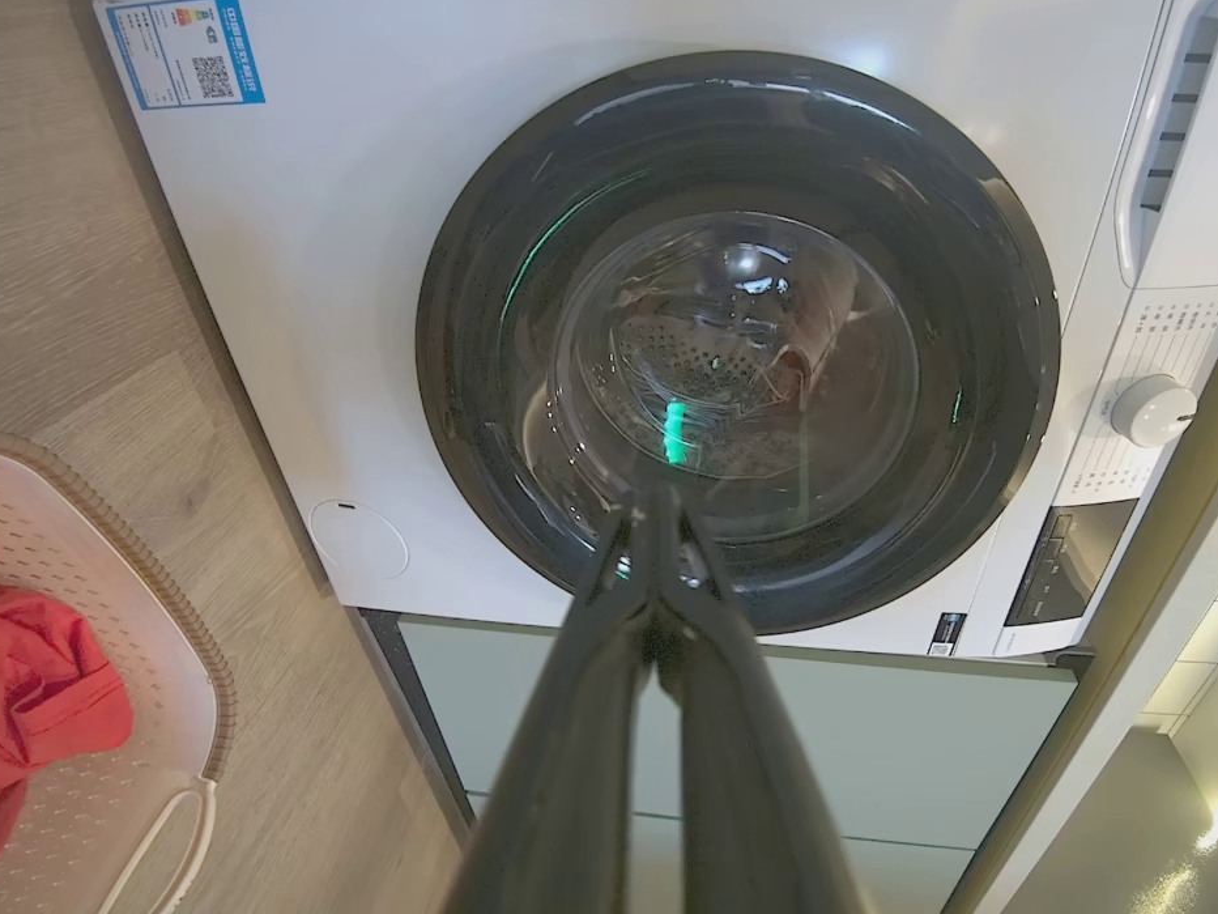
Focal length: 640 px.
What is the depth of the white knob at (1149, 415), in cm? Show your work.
True size ≈ 5.0 cm
Endpoints: (1132, 439), (1175, 382)
Size in the image = √((1175 - 1132)² + (439 - 382)²) = 71 px
Depth = focal length × true size / size in the image = 640 × 5.0 / 71 = 45.1 cm
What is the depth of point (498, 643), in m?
0.770
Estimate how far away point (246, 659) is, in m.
0.645
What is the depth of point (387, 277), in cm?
50.5
